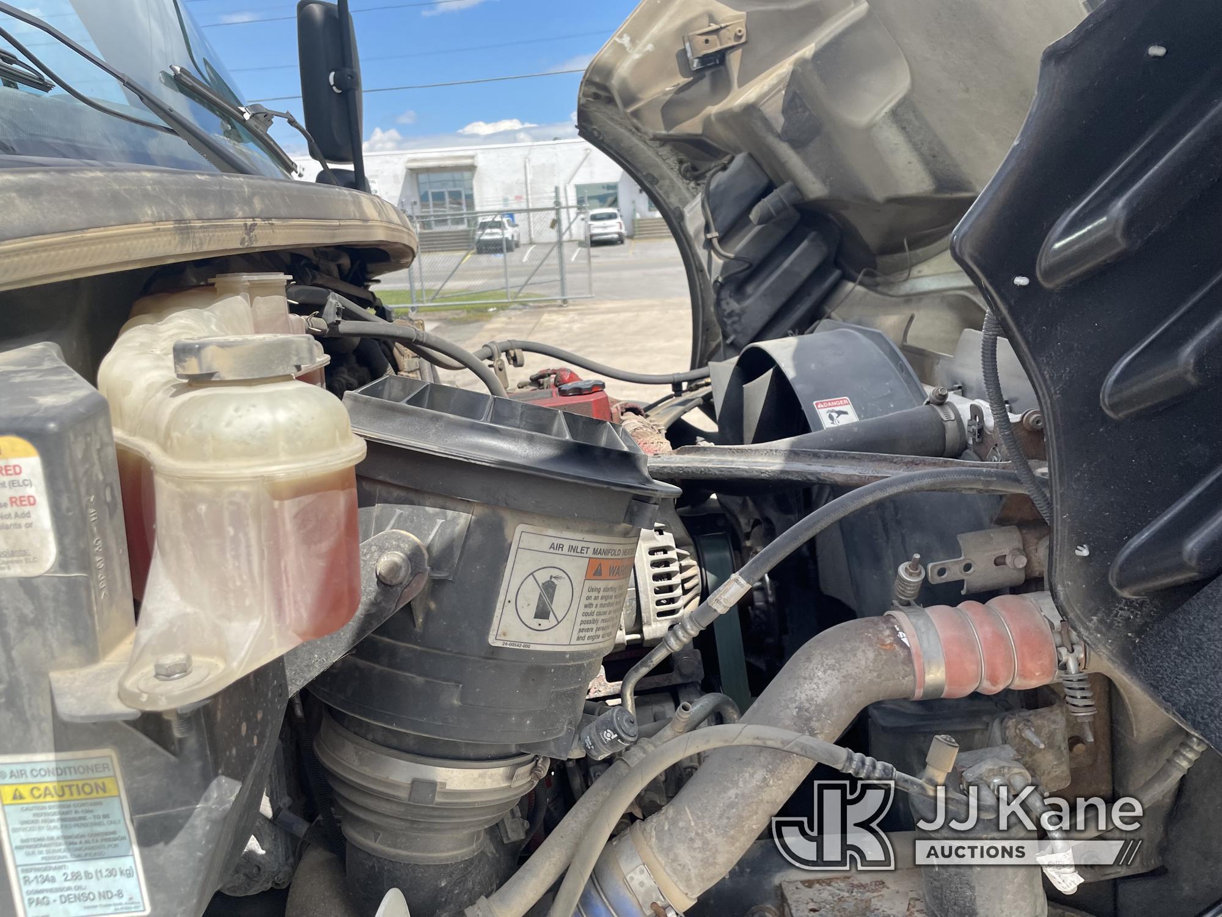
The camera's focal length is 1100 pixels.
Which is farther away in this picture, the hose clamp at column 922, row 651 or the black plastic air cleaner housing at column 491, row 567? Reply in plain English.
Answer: That would be the hose clamp.
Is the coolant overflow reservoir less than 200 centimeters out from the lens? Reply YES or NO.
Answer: YES
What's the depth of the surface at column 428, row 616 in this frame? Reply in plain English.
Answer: Around 117.3 centimeters.
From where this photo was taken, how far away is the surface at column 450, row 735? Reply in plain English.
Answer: Looks like 120.1 centimeters.
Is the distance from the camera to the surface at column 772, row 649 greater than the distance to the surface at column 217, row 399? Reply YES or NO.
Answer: YES
